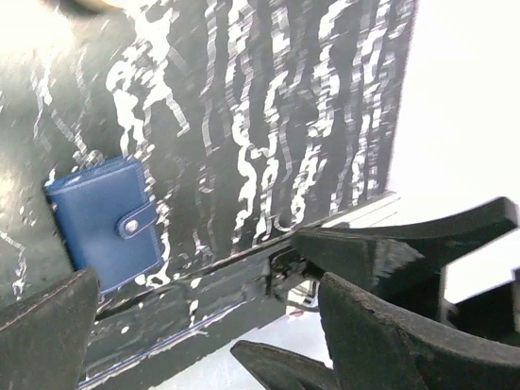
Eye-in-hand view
(1) How far is the navy card holder near <106, 214> from where the picture was taken?
A. 30 centimeters B. 50 centimeters C. 82 centimeters D. 134 centimeters
Solution: A.
(2) Can you estimate how wide the navy card holder near <106, 214> actually is?
A. 8 centimeters B. 17 centimeters
Solution: A.
